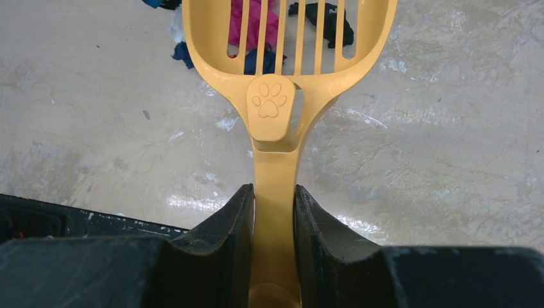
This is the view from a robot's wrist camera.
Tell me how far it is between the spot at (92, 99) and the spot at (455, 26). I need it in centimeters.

45.5

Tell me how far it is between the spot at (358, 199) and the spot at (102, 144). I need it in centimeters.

34.4

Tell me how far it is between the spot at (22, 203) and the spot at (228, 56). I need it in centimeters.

44.8

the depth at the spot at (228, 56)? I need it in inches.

5.6

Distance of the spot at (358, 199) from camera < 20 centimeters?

No

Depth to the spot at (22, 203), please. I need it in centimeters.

40.0

